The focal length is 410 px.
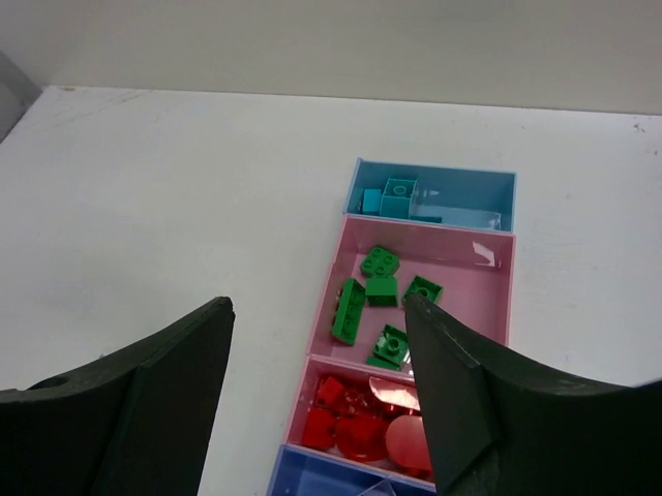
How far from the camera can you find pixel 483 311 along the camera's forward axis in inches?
16.44

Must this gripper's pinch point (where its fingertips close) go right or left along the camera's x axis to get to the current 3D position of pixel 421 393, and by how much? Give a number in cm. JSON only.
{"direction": "right", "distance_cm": 3.2}

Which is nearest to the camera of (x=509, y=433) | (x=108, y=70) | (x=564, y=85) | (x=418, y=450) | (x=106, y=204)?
(x=509, y=433)

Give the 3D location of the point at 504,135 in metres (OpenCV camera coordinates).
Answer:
(0.221, -0.149, 0.525)

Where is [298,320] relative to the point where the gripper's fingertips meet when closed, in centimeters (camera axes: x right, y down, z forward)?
(-3.3, 5.8, 30.4)

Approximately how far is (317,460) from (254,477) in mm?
79

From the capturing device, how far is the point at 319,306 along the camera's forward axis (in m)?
0.377

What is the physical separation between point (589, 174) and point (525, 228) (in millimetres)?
109

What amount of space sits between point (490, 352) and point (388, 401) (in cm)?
27.2

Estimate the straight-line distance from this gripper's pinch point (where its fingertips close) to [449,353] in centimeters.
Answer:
6.4

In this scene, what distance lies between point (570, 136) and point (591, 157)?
0.039 meters

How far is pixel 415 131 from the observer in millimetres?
555

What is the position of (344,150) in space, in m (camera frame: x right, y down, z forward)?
(0.016, -0.138, 0.561)

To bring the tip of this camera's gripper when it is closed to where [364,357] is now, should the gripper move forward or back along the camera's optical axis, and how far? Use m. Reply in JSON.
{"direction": "forward", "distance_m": 0.267}

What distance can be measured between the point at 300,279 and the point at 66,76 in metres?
0.630

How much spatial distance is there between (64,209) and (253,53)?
0.364 metres

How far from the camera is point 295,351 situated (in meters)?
0.437

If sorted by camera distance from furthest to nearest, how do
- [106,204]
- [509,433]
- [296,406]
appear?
[106,204]
[296,406]
[509,433]

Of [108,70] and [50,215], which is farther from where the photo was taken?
[108,70]

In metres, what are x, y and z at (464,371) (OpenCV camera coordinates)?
(0.027, 0.024, 0.082)

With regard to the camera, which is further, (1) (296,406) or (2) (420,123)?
(2) (420,123)

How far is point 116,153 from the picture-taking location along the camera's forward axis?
2.113 feet

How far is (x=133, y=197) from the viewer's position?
0.590 m

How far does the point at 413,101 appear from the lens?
0.581 metres

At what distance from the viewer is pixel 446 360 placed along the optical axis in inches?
3.78

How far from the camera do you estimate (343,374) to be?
36.6 centimetres

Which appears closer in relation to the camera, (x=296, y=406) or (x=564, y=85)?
(x=296, y=406)
